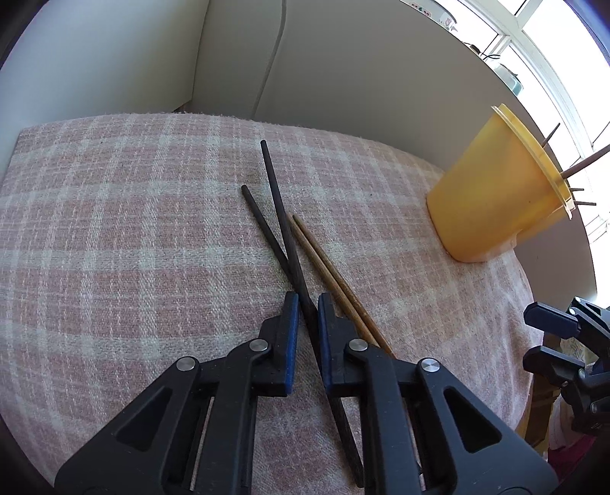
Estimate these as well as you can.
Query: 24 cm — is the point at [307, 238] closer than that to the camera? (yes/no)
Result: Yes
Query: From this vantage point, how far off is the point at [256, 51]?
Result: ~27.5 cm
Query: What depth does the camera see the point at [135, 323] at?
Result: ~8.8 cm
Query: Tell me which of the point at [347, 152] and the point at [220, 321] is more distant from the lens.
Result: The point at [347, 152]
